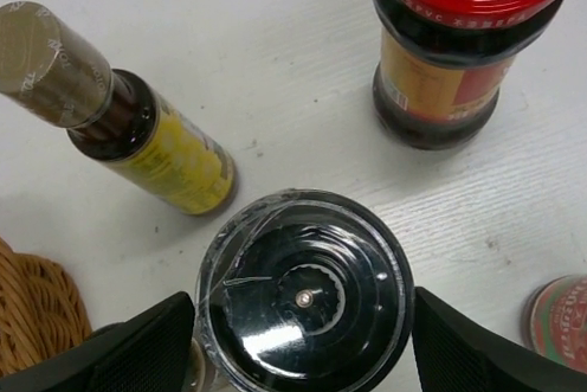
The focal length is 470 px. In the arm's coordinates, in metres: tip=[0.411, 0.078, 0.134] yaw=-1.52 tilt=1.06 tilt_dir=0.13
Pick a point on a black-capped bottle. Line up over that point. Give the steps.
Black-capped bottle: pixel (304, 299)
Going straight down, the gripper lands at: (300, 301)
Offset right in the image ~ 0.004 m
Offset up in the image ~ 0.000 m
Image right, in the arm's axes = (cos(yaw), sin(yaw)) = (cos(-1.52), sin(-1.52)) = (0.051, -0.999)
Image up, in the arm's axes = (-sin(yaw), cos(yaw)) = (0.999, 0.051)
Move = offset right * image right + offset up * image up = 0.004 * (0.051, -0.999) + 0.000 * (0.999, 0.051) = (0.000, -0.004) m
Target = tip + move = (0.411, 0.078) + (0.000, -0.004) = (0.411, 0.074) m
Length of the move = sqrt(0.000**2 + (-0.004)**2) = 0.004 m
Lined up before the move (within 0.02 m)? 0.004 < 0.02, so yes
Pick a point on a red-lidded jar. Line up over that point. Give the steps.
Red-lidded jar: pixel (473, 24)
Going straight down, the gripper lands at: (300, 301)
Offset right in the image ~ 0.056 m
Offset up in the image ~ 0.080 m
Image right, in the arm's axes = (cos(yaw), sin(yaw)) = (cos(-1.52), sin(-1.52)) = (0.051, -0.999)
Image up, in the arm's axes = (-sin(yaw), cos(yaw)) = (0.999, 0.051)
Move = offset right * image right + offset up * image up = 0.056 * (0.051, -0.999) + 0.080 * (0.999, 0.051) = (0.083, -0.052) m
Target = tip + move = (0.411, 0.078) + (0.083, -0.052) = (0.494, 0.026) m
Length of the move = sqrt(0.083**2 + (-0.052)**2) = 0.098 m
Lined up before the move (within 0.02 m)? 0.098 >= 0.02, so no
